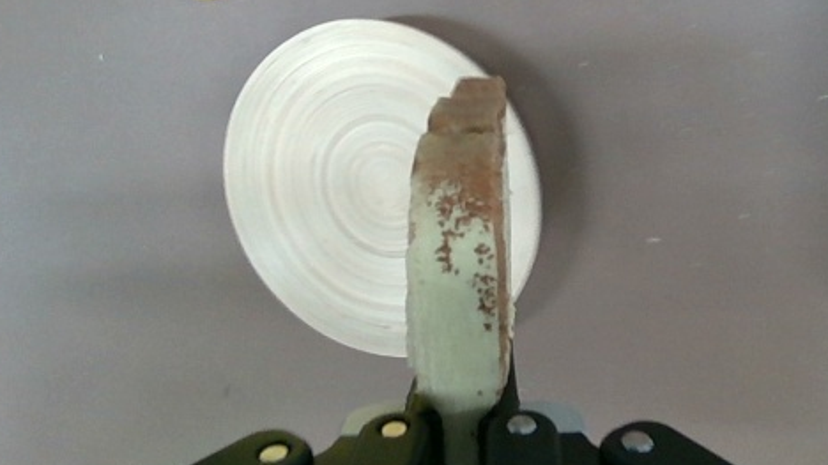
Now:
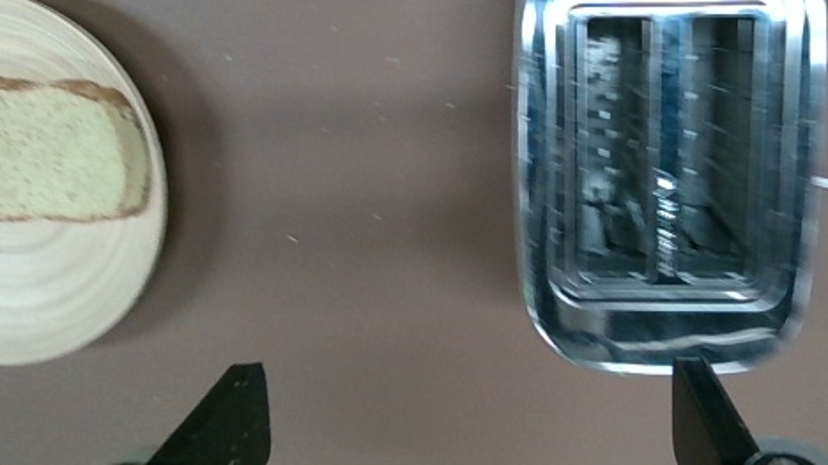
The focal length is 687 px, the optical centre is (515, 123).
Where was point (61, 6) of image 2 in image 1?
[429, 28]
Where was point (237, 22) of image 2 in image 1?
[593, 28]
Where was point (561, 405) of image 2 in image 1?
out of view
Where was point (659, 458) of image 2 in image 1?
out of view
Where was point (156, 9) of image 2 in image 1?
[511, 23]
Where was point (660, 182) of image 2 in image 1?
out of view
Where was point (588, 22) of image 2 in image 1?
out of view
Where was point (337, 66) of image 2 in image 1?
[698, 64]
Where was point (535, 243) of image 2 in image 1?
out of view
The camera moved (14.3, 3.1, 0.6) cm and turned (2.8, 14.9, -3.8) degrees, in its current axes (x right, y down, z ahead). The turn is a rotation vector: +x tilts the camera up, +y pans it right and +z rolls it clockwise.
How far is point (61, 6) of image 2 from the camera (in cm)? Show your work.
In image 1: (429, 28)
Lens distortion: small
Corrected for the turn = (429, 28) rotated by (-2.8, -14.9, 3.8) degrees = (244, 45)
Disparity in x = 244 − 61 = 183 px
Pixels from centre = 244 − 515 = -271 px
Depth = (focal length × move right − pixels from centre × move ahead) / disparity = (687 × 14.3 − (-271) × 0.6) / 183 = (9824.1 − (-162.6)) / 183 = 9986.7 / 183 = 54.6 cm
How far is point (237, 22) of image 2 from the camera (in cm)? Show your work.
In image 1: (593, 28)
Lens distortion: small
Corrected for the turn = (593, 28) rotated by (-2.8, -14.9, 3.8) degrees = (418, 61)
Disparity in x = 418 − 237 = 181 px
Pixels from centre = 418 − 515 = -97 px
Depth = (focal length × move right − pixels from centre × move ahead) / disparity = (687 × 14.3 − (-97) × 0.6) / 181 = (9824.1 − (-58.2)) / 181 = 9882.3 / 181 = 54.6 cm
